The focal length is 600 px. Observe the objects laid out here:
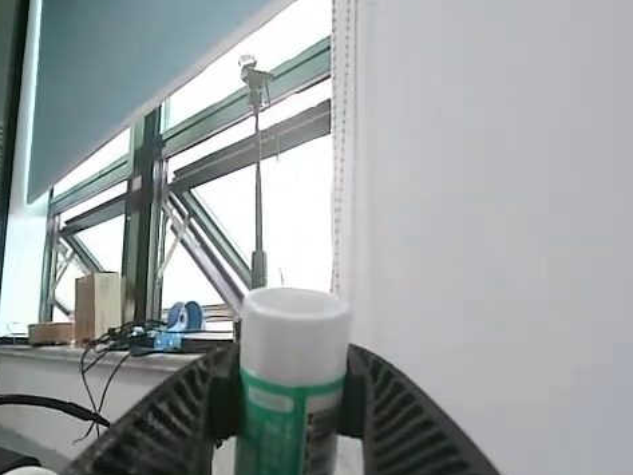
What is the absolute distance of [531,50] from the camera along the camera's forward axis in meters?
0.596

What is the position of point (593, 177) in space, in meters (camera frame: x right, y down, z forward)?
(0.245, -0.053, 0.532)

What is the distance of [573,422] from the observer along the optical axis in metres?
0.517

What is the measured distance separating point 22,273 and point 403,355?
74.54 inches

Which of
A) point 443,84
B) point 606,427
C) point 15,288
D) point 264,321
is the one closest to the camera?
point 264,321

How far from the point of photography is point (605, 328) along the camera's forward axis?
50.6 centimetres

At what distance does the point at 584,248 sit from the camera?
1.739 ft

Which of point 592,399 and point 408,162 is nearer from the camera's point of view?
point 592,399

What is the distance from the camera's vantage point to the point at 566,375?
0.527 m

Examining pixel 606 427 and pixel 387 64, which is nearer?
pixel 606 427

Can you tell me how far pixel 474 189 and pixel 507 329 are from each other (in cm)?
15.0

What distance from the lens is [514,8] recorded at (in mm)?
614

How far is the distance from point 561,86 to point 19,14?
232.6 centimetres

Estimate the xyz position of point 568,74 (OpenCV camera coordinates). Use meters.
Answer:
(0.235, -0.153, 0.563)

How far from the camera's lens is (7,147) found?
2226 mm

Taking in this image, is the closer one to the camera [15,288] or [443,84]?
[443,84]

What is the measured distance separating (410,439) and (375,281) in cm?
63.7

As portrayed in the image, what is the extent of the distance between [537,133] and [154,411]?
55.1cm

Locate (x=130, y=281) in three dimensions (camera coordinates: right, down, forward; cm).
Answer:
(-47.0, 11.2, 153.5)

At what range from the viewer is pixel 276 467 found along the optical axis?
0.388 feet

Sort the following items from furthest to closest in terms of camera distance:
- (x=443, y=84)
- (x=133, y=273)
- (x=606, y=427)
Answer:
(x=133, y=273), (x=443, y=84), (x=606, y=427)

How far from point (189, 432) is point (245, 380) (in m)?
0.022

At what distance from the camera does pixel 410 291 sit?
68.7 cm
